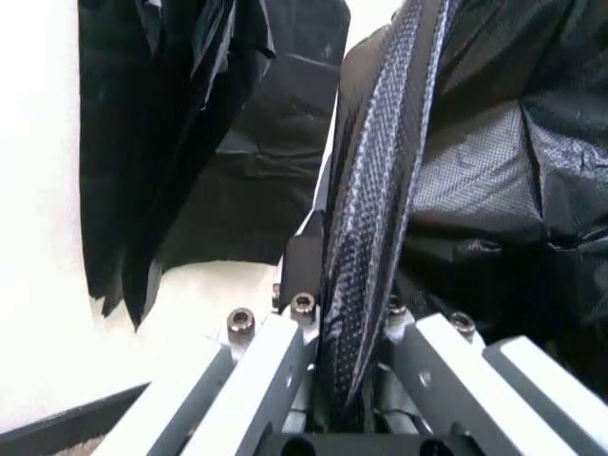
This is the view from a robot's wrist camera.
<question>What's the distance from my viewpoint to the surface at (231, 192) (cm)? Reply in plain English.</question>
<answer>The z-distance from the camera to the surface at (231, 192) is 41.4 cm.</answer>
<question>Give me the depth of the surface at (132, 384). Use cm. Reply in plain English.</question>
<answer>Looking through the camera, the surface at (132, 384) is about 48.9 cm away.</answer>
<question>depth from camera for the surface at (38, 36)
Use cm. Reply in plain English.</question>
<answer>The surface at (38, 36) appears at a camera distance of 28.3 cm.</answer>
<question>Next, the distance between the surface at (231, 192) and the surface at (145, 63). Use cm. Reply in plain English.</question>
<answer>In the real scene, the surface at (231, 192) and the surface at (145, 63) are separated by 16.7 cm, point to point.</answer>
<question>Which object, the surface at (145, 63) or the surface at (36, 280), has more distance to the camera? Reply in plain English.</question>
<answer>Seen from the camera, of the surface at (145, 63) and the surface at (36, 280) the further one is the surface at (36, 280).</answer>
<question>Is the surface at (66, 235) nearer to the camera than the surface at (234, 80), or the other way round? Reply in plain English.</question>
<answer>Between the surface at (66, 235) and the surface at (234, 80), the nearer to the camera turns out to be the surface at (234, 80).</answer>
